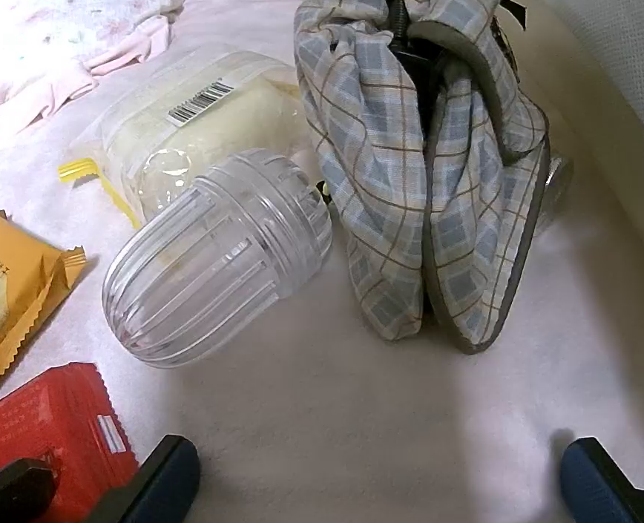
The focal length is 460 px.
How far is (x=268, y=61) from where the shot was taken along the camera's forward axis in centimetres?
17.4

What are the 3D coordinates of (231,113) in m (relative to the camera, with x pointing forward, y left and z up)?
(0.156, 0.033, 0.053)

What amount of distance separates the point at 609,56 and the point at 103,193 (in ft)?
0.65

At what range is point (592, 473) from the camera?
7.6 cm

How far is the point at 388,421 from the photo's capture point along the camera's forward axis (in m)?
0.11

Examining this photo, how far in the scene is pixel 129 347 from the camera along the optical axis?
4.30 inches

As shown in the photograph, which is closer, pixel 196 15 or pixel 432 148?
pixel 432 148

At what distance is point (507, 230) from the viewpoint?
0.11 meters

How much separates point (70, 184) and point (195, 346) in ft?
0.46

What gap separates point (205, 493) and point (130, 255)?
0.202 ft

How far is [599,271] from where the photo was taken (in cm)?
12.8

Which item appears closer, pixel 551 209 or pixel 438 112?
pixel 438 112

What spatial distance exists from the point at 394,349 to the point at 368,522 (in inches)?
1.84

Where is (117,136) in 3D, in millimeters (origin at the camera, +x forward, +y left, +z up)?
(158, 78, 49)

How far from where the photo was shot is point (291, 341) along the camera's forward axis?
0.413ft

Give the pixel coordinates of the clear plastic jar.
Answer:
(223, 252)

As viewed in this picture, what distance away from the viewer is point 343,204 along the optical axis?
0.11 metres

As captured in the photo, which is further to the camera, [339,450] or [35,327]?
[35,327]
